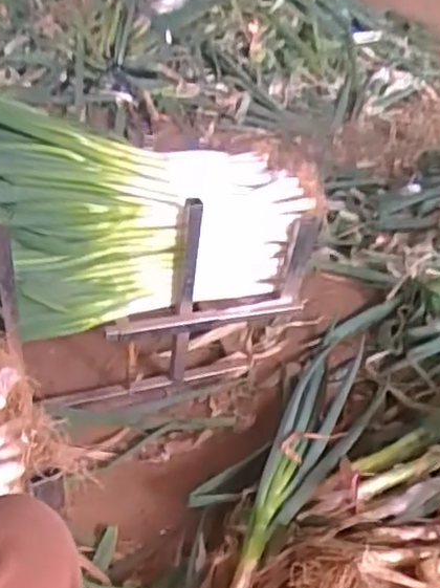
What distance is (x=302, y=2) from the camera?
229.5 cm

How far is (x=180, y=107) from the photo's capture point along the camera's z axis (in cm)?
213.8

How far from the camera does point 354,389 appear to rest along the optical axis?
1.34 metres

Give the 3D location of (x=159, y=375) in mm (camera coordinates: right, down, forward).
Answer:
(-119, 164, 1281)

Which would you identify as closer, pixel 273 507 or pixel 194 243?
pixel 273 507

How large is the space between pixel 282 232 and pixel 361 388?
1.220 feet

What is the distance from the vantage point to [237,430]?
1213 millimetres

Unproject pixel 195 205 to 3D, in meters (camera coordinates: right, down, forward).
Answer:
(-0.041, -0.126, 1.054)

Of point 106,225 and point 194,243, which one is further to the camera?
point 194,243

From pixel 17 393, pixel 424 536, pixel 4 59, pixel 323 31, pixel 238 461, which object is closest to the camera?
pixel 17 393

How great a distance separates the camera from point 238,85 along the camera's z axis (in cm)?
226.9

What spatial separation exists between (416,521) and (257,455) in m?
0.31

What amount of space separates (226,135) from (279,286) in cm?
102.4

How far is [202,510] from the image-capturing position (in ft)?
3.45

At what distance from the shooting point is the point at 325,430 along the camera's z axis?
3.849ft

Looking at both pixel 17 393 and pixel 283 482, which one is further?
pixel 283 482

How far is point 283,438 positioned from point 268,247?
1.120 ft

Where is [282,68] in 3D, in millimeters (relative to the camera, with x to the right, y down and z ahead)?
(184, -683, 2311)

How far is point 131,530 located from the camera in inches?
40.49

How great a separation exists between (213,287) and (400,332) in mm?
444

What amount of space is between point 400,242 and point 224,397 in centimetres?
63.1

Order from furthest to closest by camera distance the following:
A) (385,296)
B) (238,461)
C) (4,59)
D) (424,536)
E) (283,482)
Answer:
1. (4,59)
2. (385,296)
3. (238,461)
4. (283,482)
5. (424,536)

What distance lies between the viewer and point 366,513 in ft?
3.12
